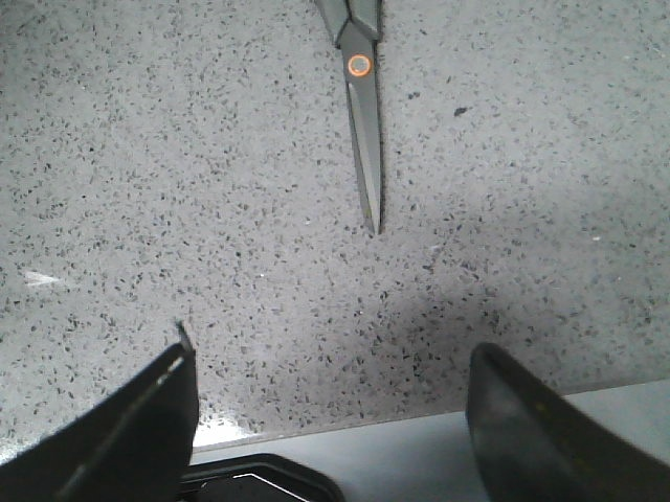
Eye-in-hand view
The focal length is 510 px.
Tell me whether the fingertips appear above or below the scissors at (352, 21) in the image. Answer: below
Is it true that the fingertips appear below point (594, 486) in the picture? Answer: no
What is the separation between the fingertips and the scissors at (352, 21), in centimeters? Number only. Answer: 19.4
